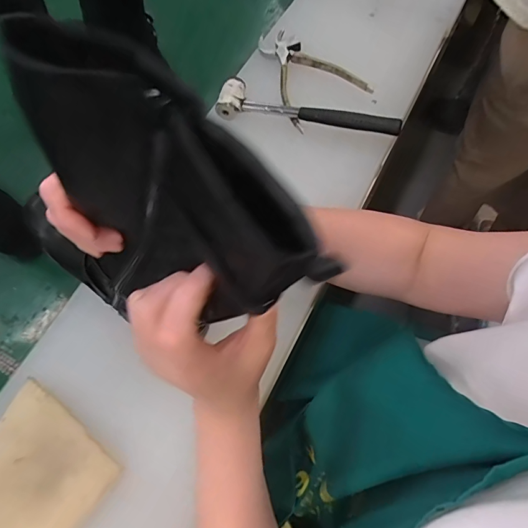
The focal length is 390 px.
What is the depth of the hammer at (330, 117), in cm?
51.4
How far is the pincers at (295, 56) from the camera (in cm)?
55.1
